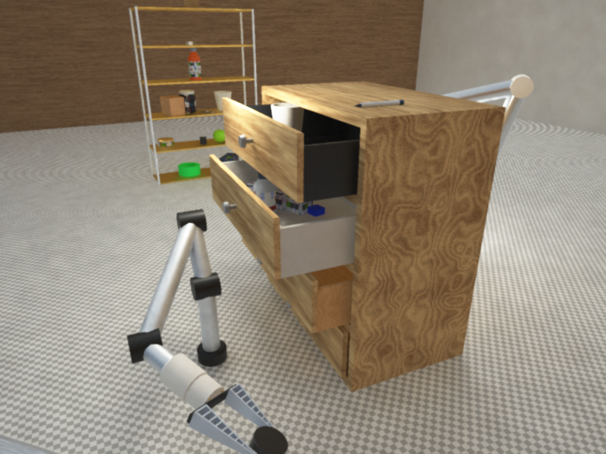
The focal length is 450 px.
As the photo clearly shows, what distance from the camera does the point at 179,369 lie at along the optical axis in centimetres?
78.0

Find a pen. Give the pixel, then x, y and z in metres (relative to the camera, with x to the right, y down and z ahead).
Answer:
(380, 104), at (0.148, -0.235, 0.860)

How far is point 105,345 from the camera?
1.12 m

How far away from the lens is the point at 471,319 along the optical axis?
1226 millimetres

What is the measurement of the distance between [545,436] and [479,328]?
0.35 meters

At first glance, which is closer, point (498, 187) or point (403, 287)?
point (403, 287)

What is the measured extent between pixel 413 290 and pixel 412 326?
9.3cm

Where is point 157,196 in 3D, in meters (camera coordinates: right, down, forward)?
(-0.692, -0.146, 2.142)

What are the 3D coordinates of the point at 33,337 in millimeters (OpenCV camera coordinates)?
(-690, 282, 1155)

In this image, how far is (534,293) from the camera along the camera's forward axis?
1.35 meters

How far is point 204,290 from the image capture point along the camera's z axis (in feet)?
3.20

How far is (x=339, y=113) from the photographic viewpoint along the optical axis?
82.8 cm

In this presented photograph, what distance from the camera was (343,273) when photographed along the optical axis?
3.702ft

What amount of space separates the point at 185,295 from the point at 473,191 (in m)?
0.86

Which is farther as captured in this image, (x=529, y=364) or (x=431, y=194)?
(x=529, y=364)

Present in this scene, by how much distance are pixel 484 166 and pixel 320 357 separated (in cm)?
57.0

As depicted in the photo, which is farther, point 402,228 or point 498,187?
point 498,187

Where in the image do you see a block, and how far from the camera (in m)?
(316, 210), 1.092 m

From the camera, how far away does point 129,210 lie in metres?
1.97
